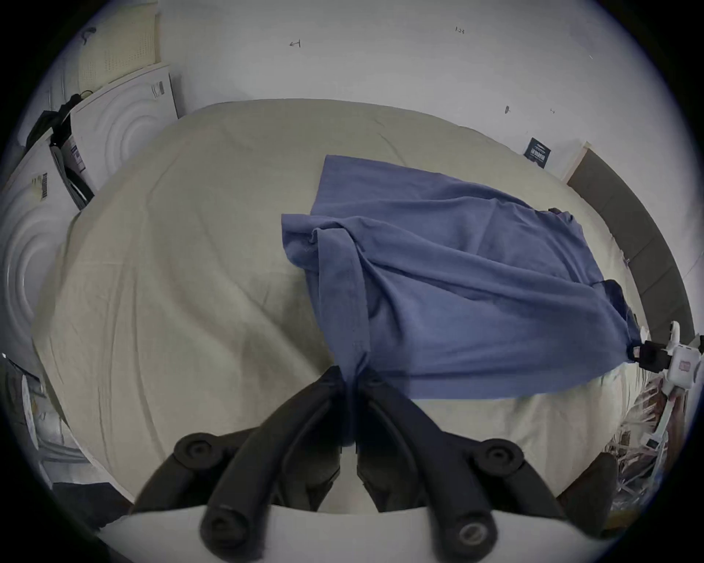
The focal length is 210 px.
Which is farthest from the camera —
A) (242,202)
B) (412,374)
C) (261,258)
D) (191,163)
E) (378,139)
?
(378,139)

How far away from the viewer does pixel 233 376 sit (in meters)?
0.120

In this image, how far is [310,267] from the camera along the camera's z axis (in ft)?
0.533

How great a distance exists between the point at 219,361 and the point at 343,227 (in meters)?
0.149

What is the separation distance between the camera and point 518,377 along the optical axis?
0.474ft

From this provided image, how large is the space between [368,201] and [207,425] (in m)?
0.251

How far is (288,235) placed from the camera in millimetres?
172

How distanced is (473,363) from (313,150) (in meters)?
0.353

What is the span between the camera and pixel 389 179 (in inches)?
9.84

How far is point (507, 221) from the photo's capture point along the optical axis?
243mm

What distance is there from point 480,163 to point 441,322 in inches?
18.03

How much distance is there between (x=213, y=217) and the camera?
190 mm

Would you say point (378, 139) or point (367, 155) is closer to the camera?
point (367, 155)

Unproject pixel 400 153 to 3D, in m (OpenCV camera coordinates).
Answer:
(0.083, -0.225, 0.313)

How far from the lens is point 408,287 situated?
0.173 m

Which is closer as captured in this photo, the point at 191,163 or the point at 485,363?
the point at 485,363

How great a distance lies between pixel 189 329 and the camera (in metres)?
0.130

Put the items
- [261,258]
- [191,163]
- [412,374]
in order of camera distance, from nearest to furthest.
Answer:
[412,374], [261,258], [191,163]

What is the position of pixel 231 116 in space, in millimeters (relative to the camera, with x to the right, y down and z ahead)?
(-367, -504, 427)

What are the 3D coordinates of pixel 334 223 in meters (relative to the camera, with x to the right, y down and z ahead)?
(-0.016, -0.053, 0.179)

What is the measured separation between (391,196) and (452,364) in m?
0.191

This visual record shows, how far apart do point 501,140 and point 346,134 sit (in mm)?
937

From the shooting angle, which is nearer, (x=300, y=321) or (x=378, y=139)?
(x=300, y=321)
